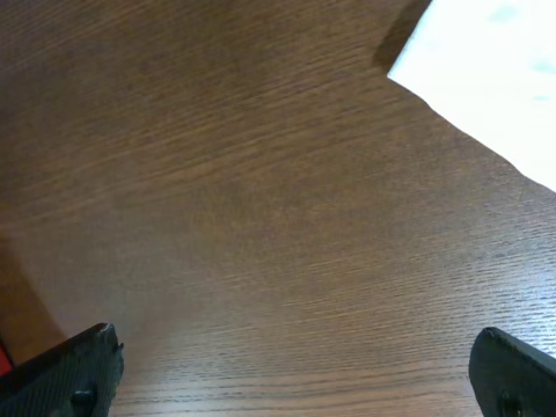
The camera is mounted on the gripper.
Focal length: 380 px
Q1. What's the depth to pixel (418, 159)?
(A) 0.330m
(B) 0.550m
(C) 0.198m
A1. (C)

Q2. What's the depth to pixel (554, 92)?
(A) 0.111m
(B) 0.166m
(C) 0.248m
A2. (B)

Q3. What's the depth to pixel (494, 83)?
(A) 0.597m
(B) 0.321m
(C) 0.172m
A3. (C)

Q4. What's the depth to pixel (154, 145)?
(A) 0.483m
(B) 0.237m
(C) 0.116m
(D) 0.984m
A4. (B)

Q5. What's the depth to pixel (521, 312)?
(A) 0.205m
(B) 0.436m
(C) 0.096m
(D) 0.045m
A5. (A)

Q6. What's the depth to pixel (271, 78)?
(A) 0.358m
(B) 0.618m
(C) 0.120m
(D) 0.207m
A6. (D)

